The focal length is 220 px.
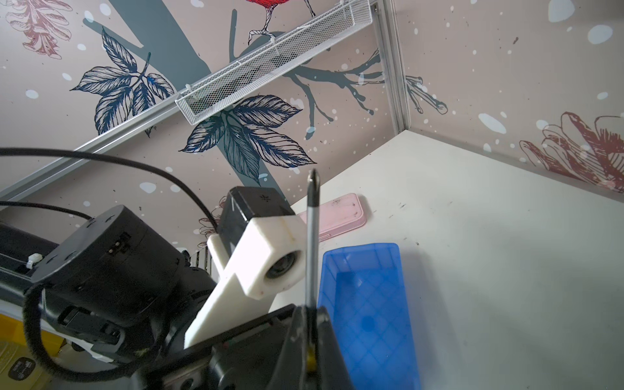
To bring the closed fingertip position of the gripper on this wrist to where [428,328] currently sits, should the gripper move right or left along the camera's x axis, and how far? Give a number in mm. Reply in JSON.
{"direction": "right", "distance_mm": 172}

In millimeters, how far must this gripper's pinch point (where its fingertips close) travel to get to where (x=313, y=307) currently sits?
8

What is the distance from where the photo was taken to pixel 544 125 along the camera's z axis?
0.410m

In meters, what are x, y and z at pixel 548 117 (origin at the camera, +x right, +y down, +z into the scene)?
(0.437, -0.129, 0.398)

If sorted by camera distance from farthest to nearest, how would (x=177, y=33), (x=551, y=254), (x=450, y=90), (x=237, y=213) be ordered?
(x=450, y=90), (x=177, y=33), (x=551, y=254), (x=237, y=213)

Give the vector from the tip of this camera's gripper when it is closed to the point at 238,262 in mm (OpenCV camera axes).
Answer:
(-33, -21, 5)

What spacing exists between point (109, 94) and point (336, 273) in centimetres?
59.4

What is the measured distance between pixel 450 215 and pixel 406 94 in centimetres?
41.6

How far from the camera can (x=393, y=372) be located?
0.297 meters

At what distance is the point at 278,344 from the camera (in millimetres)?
131

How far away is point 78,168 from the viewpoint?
50.5cm

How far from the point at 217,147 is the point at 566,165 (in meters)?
0.755

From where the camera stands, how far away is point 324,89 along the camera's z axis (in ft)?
2.053

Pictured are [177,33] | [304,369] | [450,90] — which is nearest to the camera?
[304,369]

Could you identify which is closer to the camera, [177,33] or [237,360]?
[237,360]

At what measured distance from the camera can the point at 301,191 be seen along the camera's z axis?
2.442ft

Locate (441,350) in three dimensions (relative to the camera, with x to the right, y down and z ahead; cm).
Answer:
(17.9, 19.7, 29.5)

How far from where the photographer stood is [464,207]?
1.405 feet

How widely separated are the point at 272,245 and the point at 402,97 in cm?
73.9

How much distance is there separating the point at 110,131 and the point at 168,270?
0.479 meters

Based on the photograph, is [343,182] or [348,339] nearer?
[348,339]

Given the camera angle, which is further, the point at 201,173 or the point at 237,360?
the point at 201,173

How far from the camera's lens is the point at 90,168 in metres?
0.513

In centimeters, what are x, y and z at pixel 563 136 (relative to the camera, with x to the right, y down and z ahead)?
(45.8, -9.5, 39.3)

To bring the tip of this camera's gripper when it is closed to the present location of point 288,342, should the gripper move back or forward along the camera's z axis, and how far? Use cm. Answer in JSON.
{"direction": "back", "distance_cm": 2.3}

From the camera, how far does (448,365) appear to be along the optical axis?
0.923 ft

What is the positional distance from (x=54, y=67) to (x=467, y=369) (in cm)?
83.2
